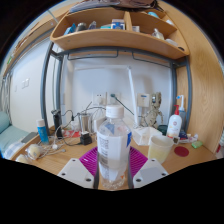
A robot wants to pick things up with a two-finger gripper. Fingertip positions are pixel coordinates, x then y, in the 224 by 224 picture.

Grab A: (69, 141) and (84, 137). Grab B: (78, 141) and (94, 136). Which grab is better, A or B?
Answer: B

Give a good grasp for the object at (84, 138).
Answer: [[78, 139], [93, 136]]

